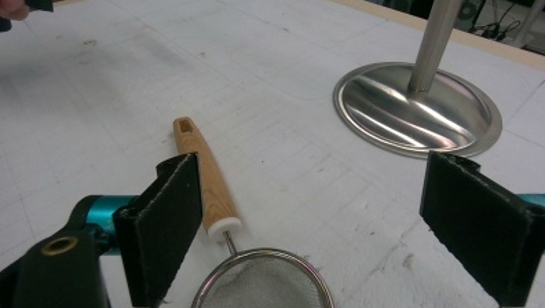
Q: How far does the camera sit from the surface at (124, 178)?
A: 22.7 centimetres
Q: What depth does the camera see the surface at (238, 61) at?
A: 34.8 centimetres
Q: Compute the depth of the surface at (157, 279) in camera coordinates.
A: 6.9 centimetres
Q: If you stretched a string from the surface at (124, 178) straight to the surface at (460, 125), how long would it be?
A: 27.0 centimetres
Q: For this image, is the camera closer to the surface at (77, 234) or not, when compared with the surface at (343, 124)? Reply YES or NO.
A: YES
Q: Depth to the surface at (460, 125), please.
A: 24.2 centimetres
